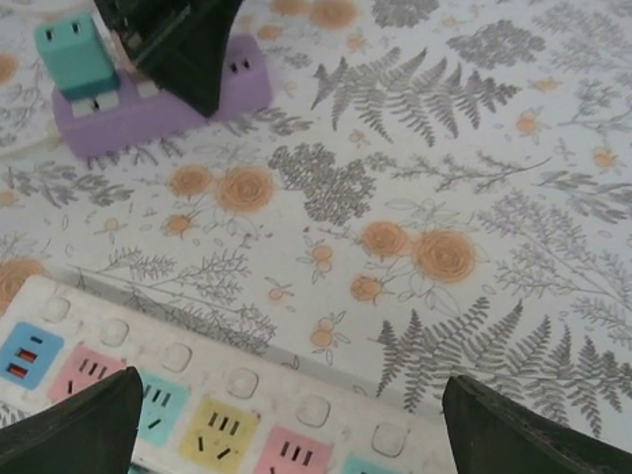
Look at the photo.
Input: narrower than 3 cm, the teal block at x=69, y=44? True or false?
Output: false
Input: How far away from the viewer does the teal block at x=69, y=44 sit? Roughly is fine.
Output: around 35 cm
